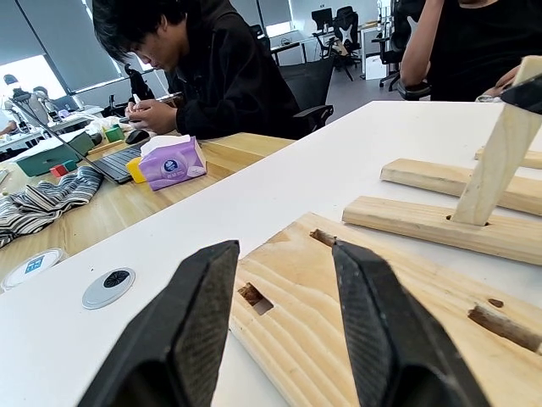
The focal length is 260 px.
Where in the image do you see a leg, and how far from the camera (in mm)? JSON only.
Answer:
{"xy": [406, 223], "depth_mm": 240}

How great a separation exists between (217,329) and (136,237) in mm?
323

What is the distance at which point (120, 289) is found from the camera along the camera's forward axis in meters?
0.27

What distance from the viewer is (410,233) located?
0.784ft

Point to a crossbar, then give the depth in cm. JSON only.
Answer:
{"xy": [491, 161], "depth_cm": 18.5}

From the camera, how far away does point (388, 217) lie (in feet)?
0.82

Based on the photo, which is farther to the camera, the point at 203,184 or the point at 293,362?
the point at 203,184

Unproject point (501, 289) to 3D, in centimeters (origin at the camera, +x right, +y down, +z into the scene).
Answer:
(15.8, 4.7, 18.1)

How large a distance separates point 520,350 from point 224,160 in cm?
55.4

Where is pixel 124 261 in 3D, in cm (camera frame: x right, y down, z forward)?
(-18.6, 4.6, 30.9)

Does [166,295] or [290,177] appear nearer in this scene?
[166,295]

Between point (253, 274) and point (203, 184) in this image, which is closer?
point (253, 274)

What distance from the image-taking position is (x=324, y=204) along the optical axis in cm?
30.9

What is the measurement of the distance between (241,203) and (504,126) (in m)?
0.28

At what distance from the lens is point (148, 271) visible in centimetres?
28.5

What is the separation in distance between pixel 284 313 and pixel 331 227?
10.5 centimetres

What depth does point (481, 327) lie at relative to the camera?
15.1 cm

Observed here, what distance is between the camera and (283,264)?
0.22 meters

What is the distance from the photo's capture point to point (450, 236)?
0.22m
